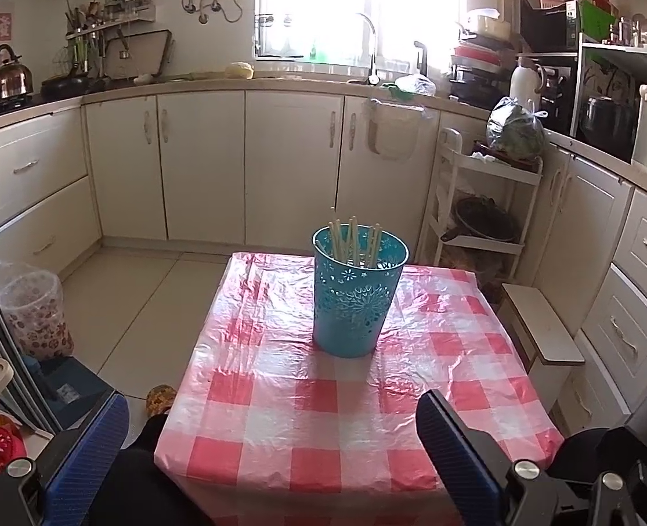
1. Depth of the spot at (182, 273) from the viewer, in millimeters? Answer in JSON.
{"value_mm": 1448}
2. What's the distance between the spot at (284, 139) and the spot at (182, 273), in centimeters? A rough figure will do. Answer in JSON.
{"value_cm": 71}
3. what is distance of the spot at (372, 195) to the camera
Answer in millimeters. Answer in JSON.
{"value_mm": 1427}
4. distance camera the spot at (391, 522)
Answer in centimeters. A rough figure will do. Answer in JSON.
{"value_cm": 35}
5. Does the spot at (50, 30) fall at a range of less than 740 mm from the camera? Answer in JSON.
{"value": false}
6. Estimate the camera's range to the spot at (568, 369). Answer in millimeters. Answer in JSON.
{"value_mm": 839}
